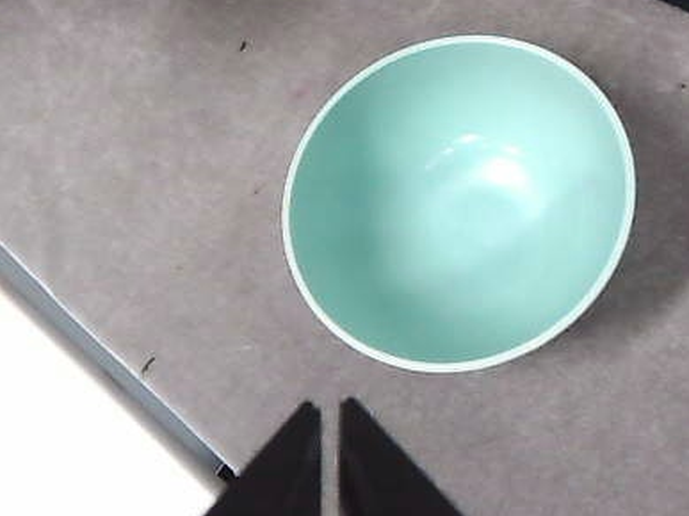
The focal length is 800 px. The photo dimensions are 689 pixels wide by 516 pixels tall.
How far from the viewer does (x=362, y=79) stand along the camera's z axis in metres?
0.285

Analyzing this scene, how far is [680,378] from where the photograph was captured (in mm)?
283

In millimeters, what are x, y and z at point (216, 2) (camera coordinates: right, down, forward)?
(-64, -128, 399)

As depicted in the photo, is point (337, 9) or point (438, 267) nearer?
point (438, 267)

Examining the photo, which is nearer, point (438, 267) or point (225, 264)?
point (438, 267)

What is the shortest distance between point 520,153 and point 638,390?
95 millimetres

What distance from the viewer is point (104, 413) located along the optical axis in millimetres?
359

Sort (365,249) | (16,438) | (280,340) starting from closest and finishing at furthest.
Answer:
(365,249)
(280,340)
(16,438)

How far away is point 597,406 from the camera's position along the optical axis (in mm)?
291

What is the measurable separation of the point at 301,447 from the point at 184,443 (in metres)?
0.256

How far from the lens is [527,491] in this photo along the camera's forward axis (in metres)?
0.292

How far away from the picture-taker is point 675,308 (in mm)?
290

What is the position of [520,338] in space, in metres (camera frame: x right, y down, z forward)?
(0.055, 0.025, 0.253)

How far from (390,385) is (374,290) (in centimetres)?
4.2

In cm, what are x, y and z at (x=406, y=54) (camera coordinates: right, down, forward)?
(2.2, -7.2, 28.2)

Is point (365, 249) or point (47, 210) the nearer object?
point (365, 249)

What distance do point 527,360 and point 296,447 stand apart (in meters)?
0.214

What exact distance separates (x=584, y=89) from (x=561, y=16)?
0.100 meters

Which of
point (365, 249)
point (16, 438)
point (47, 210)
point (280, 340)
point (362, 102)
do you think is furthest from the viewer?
point (47, 210)

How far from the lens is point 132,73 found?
15.97 inches

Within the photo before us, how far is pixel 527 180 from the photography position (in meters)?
0.306

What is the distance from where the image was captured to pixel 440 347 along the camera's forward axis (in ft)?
0.889

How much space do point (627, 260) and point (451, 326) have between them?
7.1 cm
